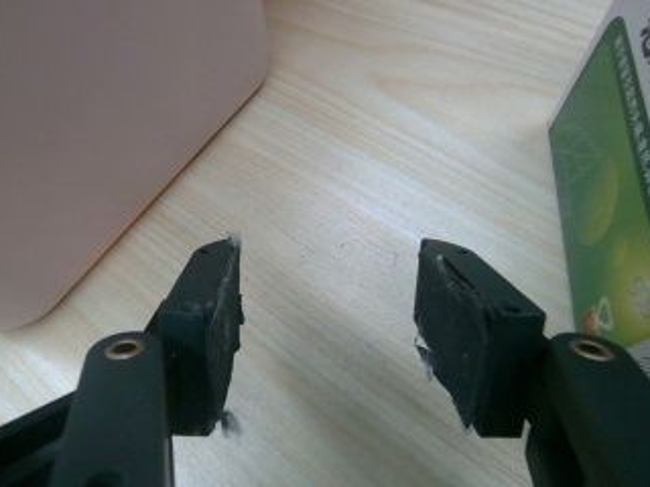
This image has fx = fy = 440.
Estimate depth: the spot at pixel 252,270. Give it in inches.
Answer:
5.6
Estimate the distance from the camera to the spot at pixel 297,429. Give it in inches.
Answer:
4.7
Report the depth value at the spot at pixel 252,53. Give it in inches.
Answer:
6.2
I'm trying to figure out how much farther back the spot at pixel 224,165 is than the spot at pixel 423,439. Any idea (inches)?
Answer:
1.7
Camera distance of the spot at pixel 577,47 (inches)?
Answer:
6.9
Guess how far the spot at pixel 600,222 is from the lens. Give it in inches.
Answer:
4.6
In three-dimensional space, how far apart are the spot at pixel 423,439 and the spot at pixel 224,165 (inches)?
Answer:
4.4
